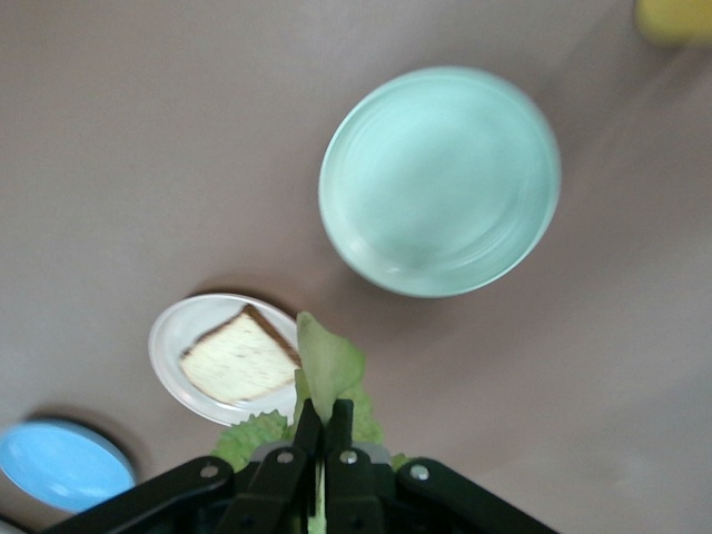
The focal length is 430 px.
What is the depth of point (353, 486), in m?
0.103
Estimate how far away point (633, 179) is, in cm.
36.8
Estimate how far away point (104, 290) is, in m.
0.480
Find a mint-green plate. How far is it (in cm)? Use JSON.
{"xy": [438, 183], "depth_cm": 37.9}
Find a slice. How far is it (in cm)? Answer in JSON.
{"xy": [240, 361], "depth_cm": 49.0}
